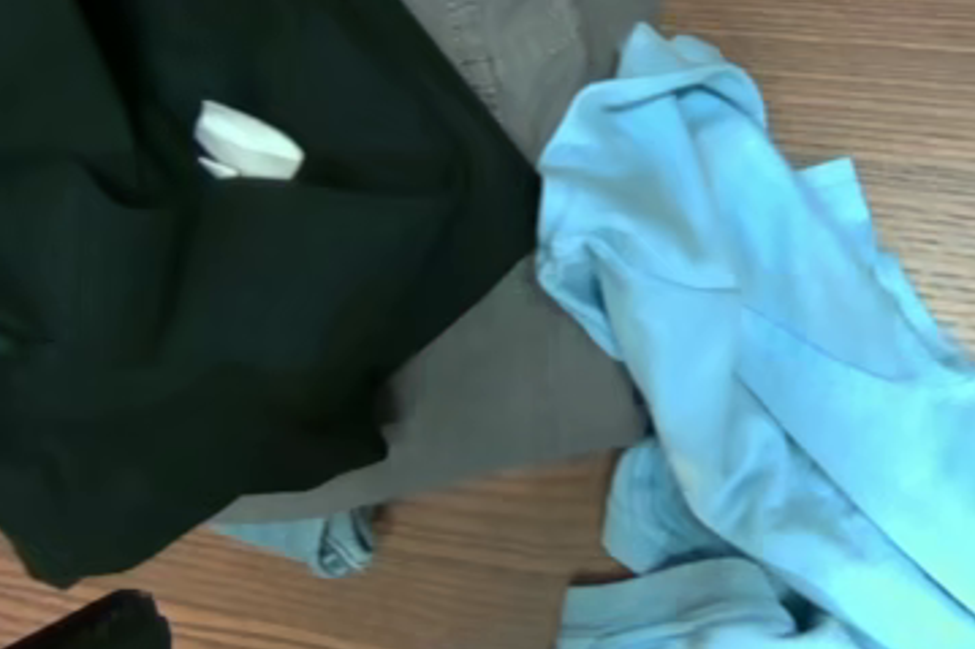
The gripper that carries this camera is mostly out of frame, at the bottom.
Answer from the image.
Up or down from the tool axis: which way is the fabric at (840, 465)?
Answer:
Move the gripper down.
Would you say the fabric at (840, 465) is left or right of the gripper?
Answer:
Hmm, right.
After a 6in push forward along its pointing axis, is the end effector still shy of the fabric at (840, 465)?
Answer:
yep
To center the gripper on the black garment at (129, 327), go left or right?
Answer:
I'm going with left.
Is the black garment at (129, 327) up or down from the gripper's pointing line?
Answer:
Shift down.
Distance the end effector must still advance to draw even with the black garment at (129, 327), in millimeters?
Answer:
158mm ahead.
